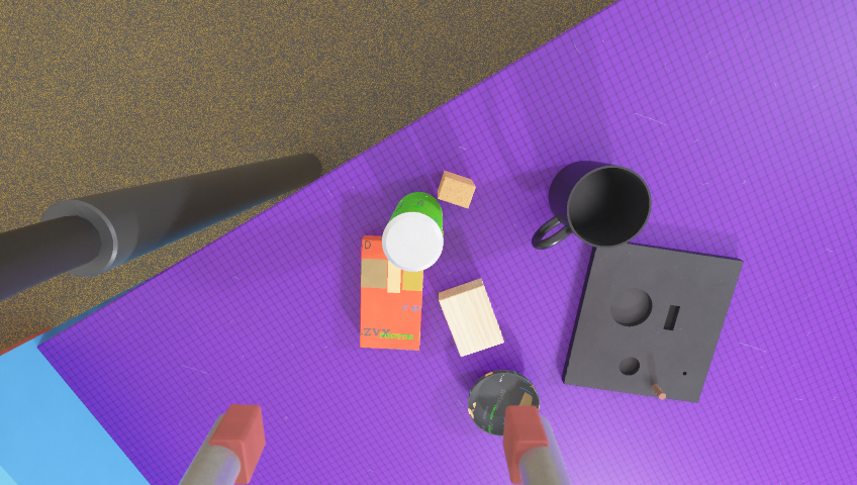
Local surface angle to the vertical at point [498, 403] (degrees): 90
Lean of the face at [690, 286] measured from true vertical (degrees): 90
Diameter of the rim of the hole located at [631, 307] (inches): 1.9
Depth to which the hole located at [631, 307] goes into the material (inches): 0.3
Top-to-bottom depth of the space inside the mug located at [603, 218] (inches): 3.0
